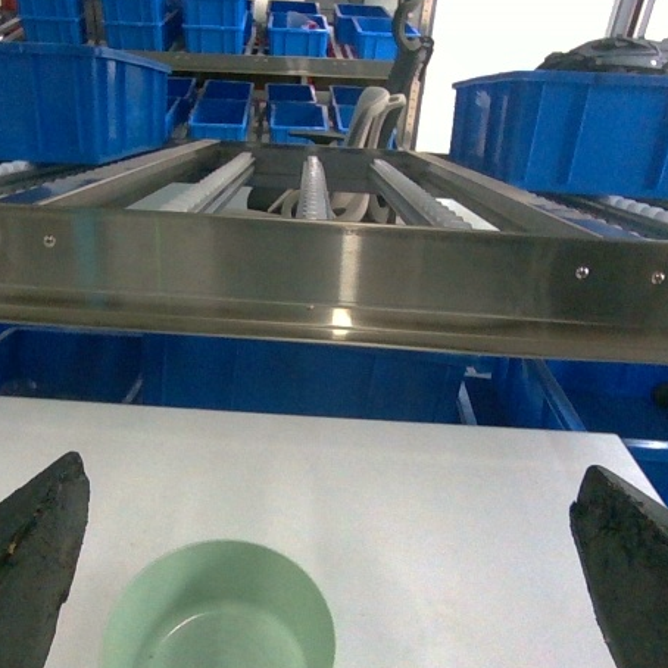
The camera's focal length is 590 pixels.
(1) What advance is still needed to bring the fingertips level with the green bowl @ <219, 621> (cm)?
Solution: 14.4 cm
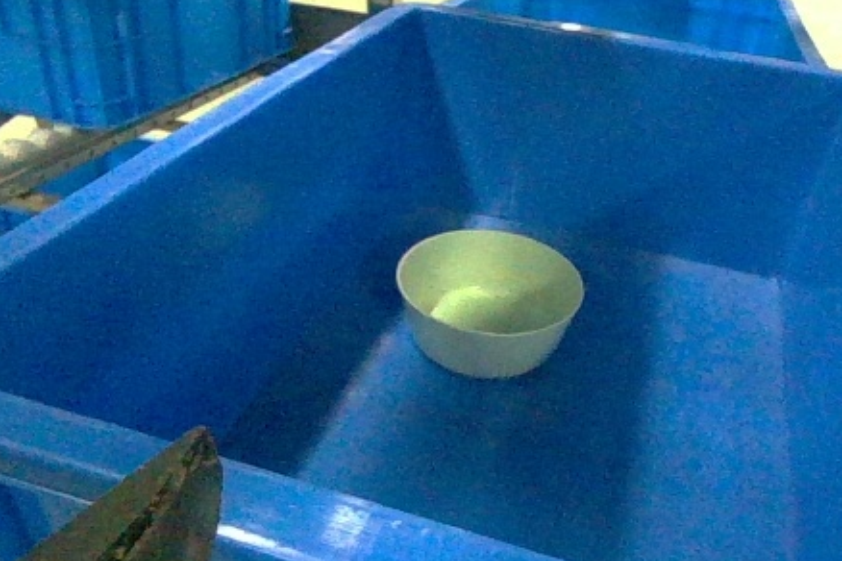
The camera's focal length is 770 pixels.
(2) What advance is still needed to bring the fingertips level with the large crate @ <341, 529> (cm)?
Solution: 4.9 cm
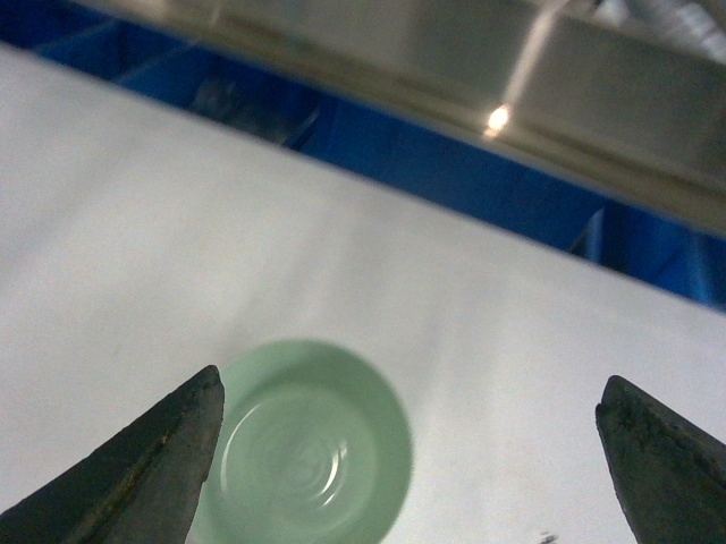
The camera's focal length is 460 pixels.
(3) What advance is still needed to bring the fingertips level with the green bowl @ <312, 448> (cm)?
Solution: 11.4 cm
